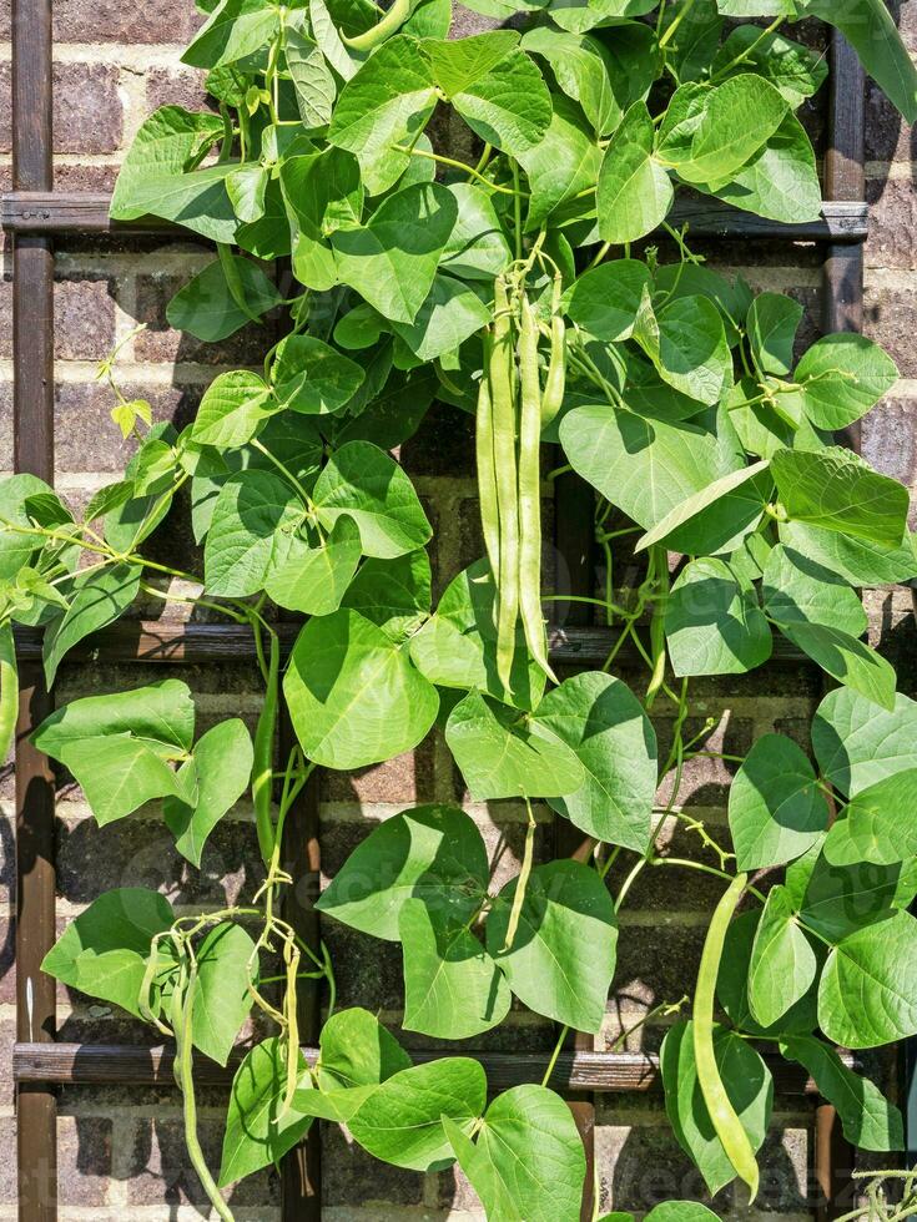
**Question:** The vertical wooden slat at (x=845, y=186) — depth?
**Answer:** 0.954 metres

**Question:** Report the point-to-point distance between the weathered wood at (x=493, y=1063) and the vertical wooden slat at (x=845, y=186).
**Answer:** 0.577 metres

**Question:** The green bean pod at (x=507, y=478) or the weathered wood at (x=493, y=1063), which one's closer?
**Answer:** the green bean pod

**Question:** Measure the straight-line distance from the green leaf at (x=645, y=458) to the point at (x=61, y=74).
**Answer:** 0.453 metres

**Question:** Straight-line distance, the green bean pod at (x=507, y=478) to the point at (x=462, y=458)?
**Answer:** 0.162 metres

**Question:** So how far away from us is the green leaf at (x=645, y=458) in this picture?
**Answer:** 0.827 metres

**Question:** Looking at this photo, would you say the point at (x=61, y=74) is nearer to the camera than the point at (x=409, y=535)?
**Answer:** no

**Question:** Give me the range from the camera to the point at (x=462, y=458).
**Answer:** 0.967 metres

